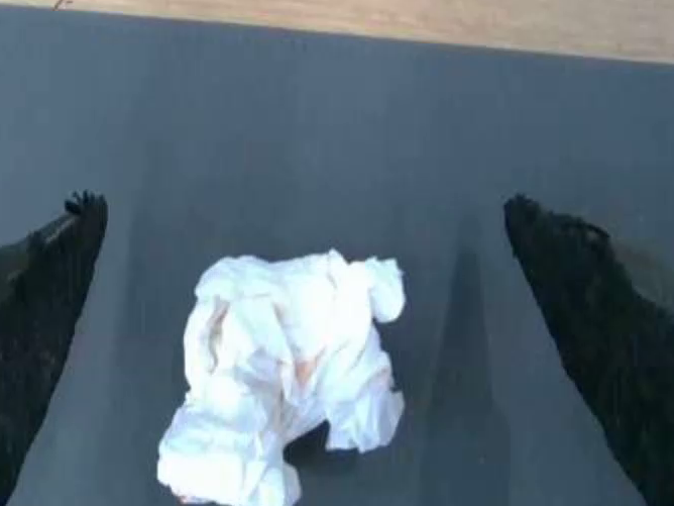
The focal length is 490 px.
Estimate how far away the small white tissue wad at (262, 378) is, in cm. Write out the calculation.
Physical size ~ 4.7 cm
Opposite edges: (183, 367), (402, 398)
Apparent size = sqrt((402 - 183)**2 + (398 - 367)**2) = 221 px
Distance = focal length * physical size / apparent size = 490 * 4.7 / 221 = 10.4 cm
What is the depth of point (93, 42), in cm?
15.0
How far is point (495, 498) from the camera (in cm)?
11.4
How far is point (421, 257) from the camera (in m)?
0.131
